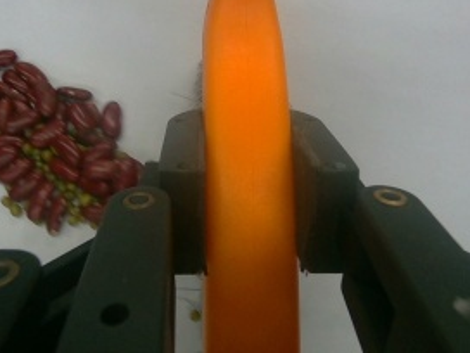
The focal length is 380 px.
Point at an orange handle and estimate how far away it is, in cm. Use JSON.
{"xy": [251, 284], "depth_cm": 8.0}
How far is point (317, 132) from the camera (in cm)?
9.0
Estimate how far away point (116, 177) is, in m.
0.153
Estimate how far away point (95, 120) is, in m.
0.161
